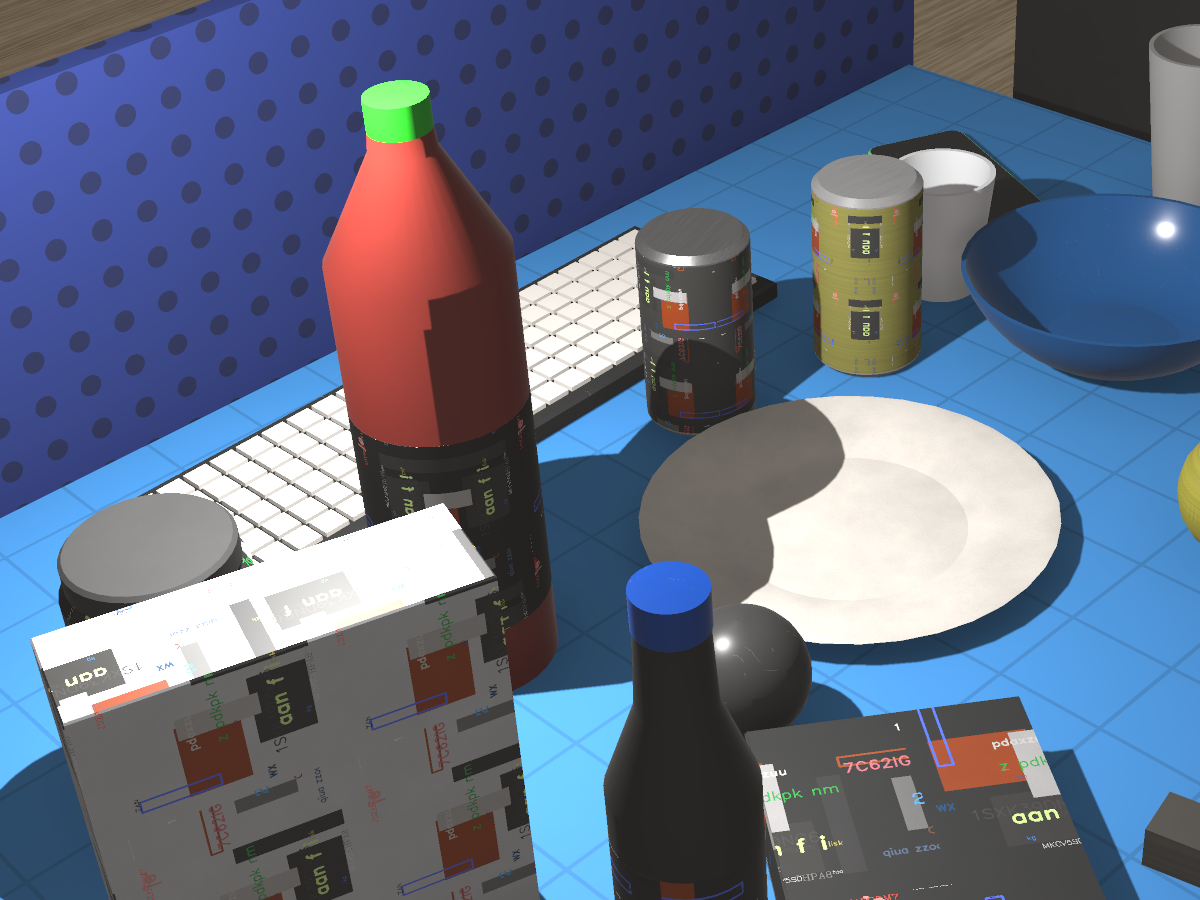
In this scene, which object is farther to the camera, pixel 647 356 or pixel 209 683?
pixel 647 356

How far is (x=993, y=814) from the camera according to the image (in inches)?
34.57

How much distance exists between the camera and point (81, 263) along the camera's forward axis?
1.158 metres

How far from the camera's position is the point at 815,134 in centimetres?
151.9

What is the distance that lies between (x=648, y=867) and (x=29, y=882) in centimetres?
34.1

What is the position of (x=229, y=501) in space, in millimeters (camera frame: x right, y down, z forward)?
(-211, 29, 1146)

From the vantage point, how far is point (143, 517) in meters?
0.917

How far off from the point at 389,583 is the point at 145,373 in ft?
1.597

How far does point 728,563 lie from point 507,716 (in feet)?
0.932

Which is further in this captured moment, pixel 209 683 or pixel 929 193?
pixel 929 193

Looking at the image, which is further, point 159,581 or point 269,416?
point 269,416

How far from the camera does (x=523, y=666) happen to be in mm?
1015

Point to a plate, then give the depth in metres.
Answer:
(855, 516), 1.111 metres

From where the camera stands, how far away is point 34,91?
1.097 meters

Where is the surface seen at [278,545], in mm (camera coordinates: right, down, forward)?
(-177, 53, 1107)

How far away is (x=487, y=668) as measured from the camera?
2.635 feet

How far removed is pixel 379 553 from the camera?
800 mm

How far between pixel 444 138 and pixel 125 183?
23.5 cm

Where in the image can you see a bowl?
(1093, 283)
